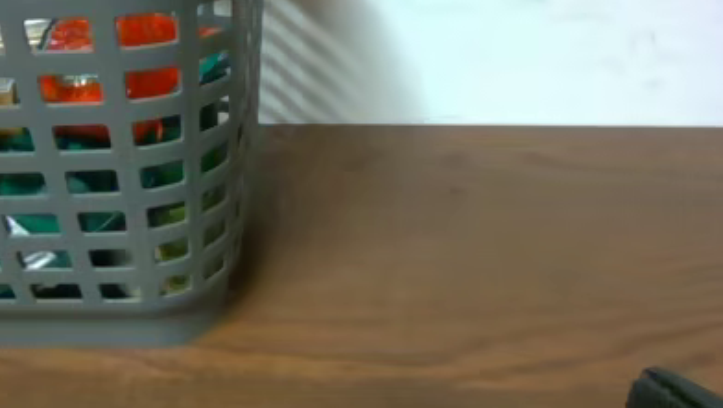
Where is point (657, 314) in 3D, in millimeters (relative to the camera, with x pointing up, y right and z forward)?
(-68, 180, 388)

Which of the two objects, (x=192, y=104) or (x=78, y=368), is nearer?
(x=192, y=104)

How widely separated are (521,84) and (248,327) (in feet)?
1.298

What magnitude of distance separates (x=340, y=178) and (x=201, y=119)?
263 mm

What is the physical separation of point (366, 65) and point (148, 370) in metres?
0.384

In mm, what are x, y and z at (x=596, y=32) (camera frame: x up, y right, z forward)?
(163, 222, 595)

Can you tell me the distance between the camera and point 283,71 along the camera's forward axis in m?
0.608

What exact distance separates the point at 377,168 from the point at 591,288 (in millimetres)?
215

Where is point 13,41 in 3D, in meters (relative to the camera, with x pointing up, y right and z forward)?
(0.064, -0.138, 0.222)

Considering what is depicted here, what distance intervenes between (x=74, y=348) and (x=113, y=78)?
0.607ft

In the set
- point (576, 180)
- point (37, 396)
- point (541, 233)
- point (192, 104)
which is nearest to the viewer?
point (192, 104)

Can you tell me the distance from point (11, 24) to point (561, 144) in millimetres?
503

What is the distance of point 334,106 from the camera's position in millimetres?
628

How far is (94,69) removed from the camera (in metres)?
0.234

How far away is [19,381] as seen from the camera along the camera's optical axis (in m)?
0.314

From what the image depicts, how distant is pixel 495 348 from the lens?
357 mm

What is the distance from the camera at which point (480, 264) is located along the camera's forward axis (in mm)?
427

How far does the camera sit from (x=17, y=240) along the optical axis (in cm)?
28.3

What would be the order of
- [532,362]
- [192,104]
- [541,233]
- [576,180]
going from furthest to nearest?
[576,180] → [541,233] → [532,362] → [192,104]

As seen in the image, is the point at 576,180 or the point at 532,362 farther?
the point at 576,180

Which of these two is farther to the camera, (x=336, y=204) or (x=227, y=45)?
(x=336, y=204)

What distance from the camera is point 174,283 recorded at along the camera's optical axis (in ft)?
1.054

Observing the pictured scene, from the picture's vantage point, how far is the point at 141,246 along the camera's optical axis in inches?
11.38
